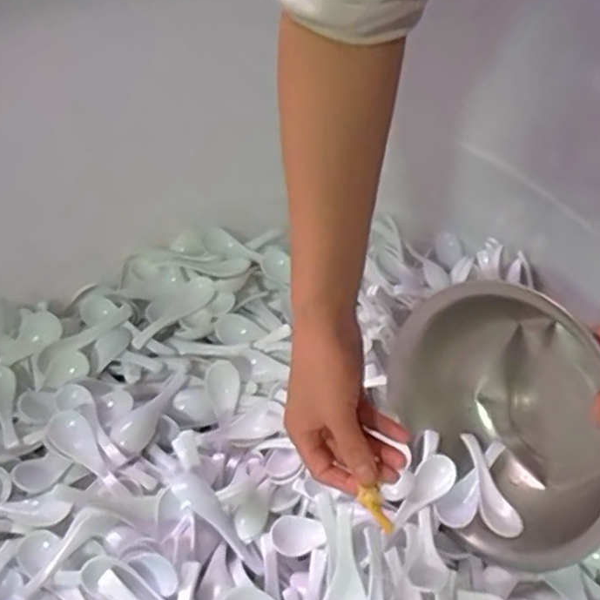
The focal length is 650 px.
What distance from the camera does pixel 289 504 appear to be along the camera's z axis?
609 mm

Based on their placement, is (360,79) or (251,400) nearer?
(360,79)

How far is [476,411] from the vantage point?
66.2 centimetres

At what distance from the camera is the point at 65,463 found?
624 millimetres

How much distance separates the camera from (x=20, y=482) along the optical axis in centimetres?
59.7

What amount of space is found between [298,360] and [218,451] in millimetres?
280

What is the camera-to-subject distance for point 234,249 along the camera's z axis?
0.81 m

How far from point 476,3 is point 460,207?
208mm

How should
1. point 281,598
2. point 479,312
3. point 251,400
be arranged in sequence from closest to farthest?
point 281,598 < point 479,312 < point 251,400

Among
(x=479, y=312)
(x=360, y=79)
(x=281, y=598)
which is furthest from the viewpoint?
(x=479, y=312)

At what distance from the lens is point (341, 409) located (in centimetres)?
43.1

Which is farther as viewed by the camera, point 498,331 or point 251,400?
point 251,400

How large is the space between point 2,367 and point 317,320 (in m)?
0.44

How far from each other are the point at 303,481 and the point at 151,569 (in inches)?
6.31

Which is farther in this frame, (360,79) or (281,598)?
(281,598)

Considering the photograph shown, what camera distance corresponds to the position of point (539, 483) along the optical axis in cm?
60.8

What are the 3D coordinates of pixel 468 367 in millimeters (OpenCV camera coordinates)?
(168, 69, 644)

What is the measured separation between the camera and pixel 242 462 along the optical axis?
0.66 meters

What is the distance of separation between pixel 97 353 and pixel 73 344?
2.6cm

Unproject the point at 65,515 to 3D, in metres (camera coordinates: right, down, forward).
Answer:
(-0.207, 0.191, 0.566)

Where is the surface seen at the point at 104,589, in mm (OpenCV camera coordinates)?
(-157, 232, 504)

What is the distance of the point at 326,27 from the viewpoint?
1.269ft

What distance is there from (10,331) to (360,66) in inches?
19.81
